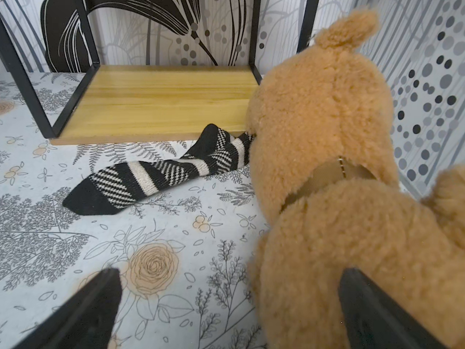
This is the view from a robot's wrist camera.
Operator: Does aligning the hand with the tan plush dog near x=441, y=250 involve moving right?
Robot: Yes
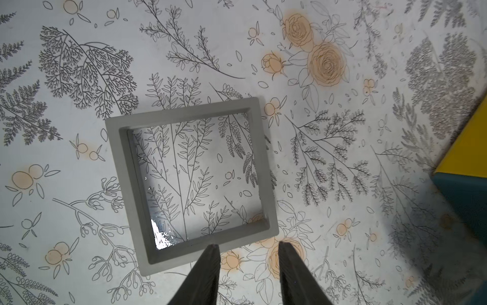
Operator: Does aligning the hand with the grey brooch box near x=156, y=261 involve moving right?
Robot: No
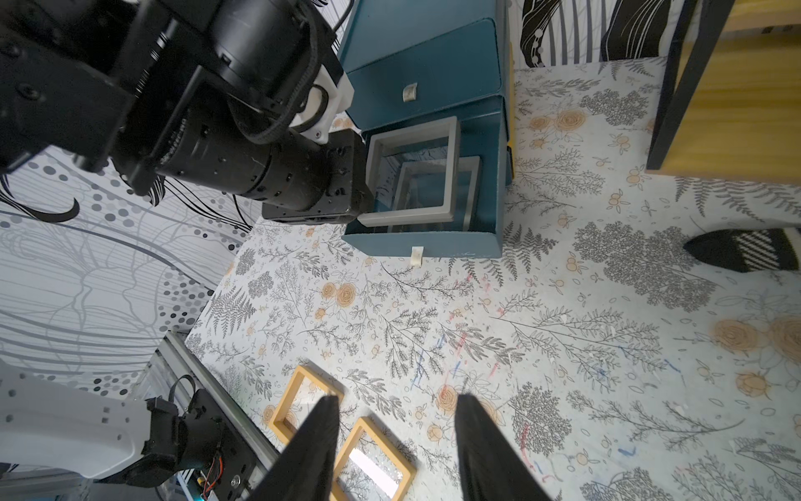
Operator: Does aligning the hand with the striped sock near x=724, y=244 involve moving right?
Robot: Yes
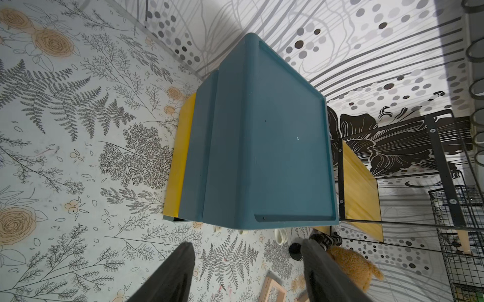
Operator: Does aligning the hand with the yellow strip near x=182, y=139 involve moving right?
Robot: No
